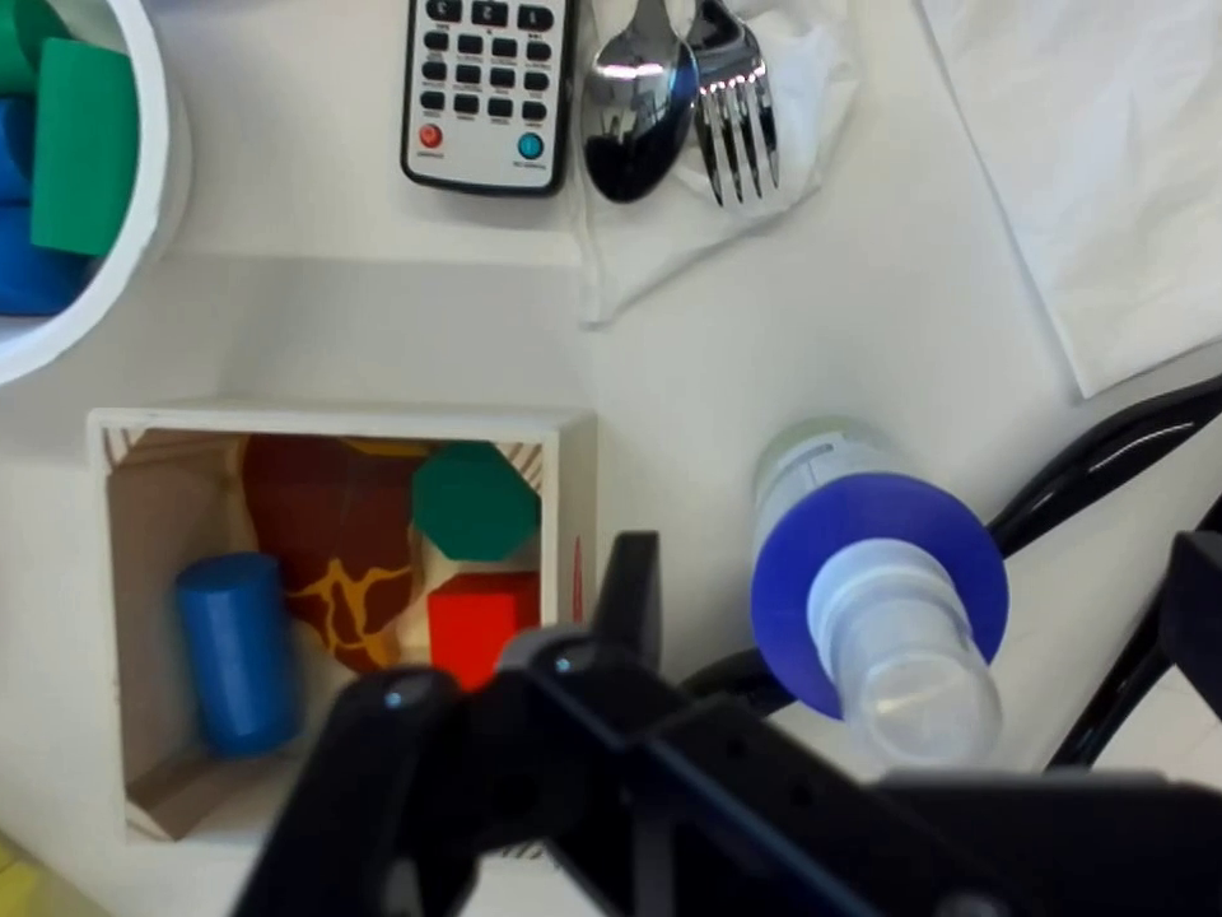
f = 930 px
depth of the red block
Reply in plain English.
About 11.7 inches.
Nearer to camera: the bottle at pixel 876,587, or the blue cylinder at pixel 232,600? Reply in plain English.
the bottle
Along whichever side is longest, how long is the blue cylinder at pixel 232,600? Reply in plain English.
Estimated 2.6 inches.
